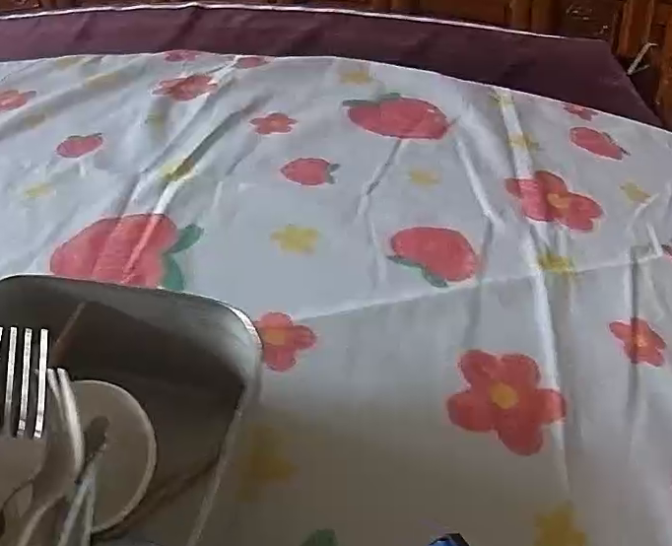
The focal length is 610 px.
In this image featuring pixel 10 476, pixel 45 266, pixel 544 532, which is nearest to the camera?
pixel 10 476

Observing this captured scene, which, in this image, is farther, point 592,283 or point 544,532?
point 592,283

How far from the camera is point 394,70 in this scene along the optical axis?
0.536 metres

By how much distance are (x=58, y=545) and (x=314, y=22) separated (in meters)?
0.961

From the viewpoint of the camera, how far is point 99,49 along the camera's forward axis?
34.79 inches

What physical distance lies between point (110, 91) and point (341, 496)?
410mm

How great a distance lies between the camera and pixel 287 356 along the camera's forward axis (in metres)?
0.270

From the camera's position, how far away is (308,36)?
915 mm

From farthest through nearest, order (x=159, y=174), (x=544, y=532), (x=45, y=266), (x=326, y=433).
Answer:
1. (x=159, y=174)
2. (x=45, y=266)
3. (x=326, y=433)
4. (x=544, y=532)

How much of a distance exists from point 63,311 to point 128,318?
28 millimetres

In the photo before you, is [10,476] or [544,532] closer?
[10,476]

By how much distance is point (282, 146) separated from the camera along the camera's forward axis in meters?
0.415

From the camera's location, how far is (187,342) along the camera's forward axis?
0.226 metres

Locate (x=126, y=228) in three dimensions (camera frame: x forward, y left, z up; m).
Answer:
(0.336, 0.119, 0.028)

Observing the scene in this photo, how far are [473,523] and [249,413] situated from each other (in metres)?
0.098

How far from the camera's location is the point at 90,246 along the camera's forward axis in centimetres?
32.1

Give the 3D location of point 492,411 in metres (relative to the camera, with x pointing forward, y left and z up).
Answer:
(0.256, -0.070, -0.057)

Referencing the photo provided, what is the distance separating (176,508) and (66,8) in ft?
4.158

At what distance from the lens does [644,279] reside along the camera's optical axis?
0.340 meters

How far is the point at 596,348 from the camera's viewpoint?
29.1 cm

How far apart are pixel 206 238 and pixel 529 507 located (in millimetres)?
217

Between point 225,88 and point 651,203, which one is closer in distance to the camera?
point 651,203

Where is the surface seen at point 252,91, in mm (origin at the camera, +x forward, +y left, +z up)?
(483, 62, 150)
